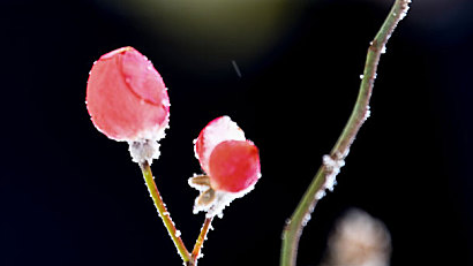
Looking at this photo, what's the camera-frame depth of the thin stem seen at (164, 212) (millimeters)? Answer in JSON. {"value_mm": 151}
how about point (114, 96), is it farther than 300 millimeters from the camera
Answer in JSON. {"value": false}
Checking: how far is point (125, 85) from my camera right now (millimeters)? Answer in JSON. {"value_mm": 148}
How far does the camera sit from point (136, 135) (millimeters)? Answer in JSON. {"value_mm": 153}
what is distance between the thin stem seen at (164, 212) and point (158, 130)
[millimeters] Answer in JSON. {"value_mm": 11}
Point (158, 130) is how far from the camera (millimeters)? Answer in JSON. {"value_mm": 154}
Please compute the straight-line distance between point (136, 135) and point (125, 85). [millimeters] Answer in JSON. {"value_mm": 8}
